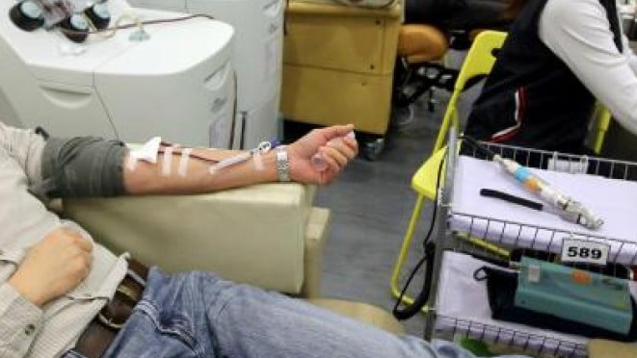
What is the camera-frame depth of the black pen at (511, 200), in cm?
117.1
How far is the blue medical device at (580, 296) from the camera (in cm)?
129.4
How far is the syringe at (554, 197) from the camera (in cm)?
114.9
